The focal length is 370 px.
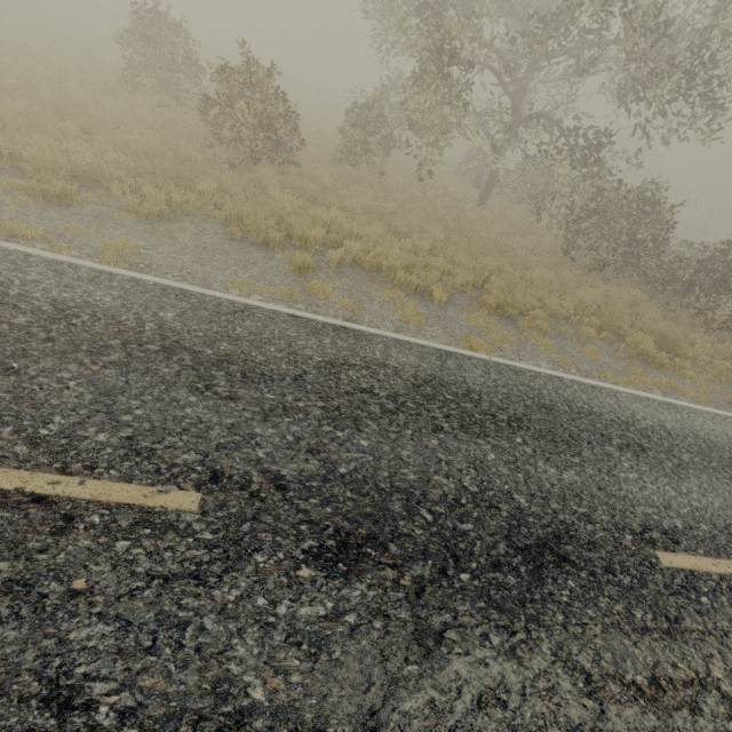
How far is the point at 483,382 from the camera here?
6.17 m

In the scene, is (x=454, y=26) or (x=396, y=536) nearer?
(x=396, y=536)

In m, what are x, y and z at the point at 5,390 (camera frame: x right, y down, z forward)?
(-3.49, 0.24, 3.54)

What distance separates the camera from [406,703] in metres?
2.65

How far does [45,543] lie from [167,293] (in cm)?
378

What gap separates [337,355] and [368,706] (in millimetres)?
3968

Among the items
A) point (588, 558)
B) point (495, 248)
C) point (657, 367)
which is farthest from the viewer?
point (495, 248)

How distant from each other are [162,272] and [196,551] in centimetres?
490

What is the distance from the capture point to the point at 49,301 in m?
4.66

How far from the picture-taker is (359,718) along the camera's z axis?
251 centimetres

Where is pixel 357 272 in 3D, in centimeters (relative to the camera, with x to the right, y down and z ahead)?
(-20, -216, 848)

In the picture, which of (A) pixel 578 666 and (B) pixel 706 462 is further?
(B) pixel 706 462

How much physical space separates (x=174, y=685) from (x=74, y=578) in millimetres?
1042

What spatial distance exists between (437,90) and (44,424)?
42.7 ft

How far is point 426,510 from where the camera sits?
12.8 ft

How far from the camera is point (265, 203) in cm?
943

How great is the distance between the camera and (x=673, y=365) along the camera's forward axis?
9.62 meters

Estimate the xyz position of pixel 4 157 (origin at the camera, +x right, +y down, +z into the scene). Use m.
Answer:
(-7.16, -4.13, 7.24)

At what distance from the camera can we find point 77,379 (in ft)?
12.7

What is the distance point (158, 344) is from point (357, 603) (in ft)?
12.3

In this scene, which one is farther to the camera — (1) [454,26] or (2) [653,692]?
(1) [454,26]

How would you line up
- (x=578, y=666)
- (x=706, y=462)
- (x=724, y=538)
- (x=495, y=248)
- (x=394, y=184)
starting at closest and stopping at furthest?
(x=578, y=666)
(x=724, y=538)
(x=706, y=462)
(x=495, y=248)
(x=394, y=184)

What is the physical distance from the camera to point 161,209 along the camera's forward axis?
25.3 feet
